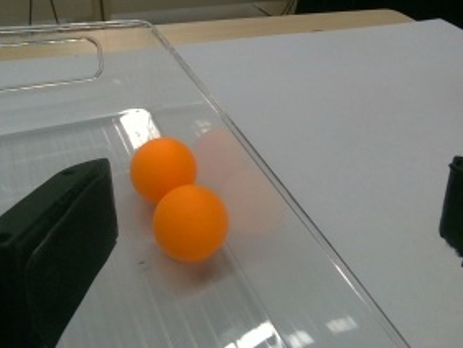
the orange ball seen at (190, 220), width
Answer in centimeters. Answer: 3.8 cm
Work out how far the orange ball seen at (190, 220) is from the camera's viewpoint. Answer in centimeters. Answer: 17.8 cm
